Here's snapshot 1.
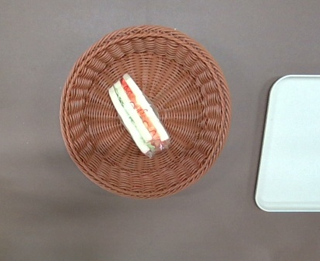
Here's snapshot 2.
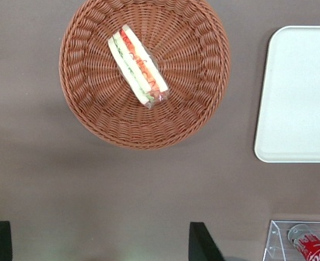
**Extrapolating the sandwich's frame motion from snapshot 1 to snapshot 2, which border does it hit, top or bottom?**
Top.

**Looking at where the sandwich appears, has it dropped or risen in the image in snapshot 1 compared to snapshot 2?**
Dropped.

